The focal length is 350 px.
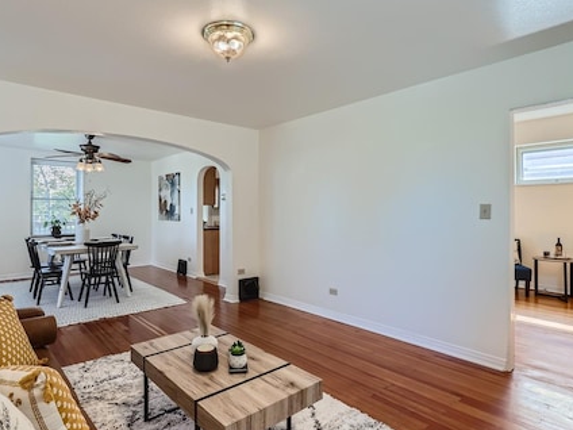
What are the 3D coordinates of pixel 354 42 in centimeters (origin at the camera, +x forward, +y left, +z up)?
(254, -47, 122)

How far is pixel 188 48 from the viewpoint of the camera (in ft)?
8.26

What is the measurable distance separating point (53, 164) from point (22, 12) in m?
5.67

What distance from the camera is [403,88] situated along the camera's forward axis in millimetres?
3583

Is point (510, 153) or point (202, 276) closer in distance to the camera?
point (510, 153)

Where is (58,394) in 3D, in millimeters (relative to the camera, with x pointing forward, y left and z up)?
(1178, 788, -616)

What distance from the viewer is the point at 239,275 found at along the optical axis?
201 inches

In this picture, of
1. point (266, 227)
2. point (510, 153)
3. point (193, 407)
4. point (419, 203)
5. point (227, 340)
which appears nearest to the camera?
point (193, 407)

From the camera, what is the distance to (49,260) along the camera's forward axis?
18.3 ft

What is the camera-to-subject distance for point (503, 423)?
2254 millimetres

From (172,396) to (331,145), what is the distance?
328 cm

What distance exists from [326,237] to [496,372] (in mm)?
2111

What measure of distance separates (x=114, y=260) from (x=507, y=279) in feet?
15.4

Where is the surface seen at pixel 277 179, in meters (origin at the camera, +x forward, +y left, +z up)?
(5.04, 0.14, 0.51)

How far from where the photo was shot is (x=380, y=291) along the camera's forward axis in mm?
3850

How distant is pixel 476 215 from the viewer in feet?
10.4

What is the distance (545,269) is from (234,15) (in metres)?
5.90

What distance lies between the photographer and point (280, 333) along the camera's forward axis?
148 inches

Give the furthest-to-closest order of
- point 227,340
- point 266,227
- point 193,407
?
1. point 266,227
2. point 227,340
3. point 193,407

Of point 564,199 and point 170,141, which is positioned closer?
point 170,141

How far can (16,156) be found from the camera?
246 inches

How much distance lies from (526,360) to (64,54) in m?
4.52

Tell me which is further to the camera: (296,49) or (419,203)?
(419,203)
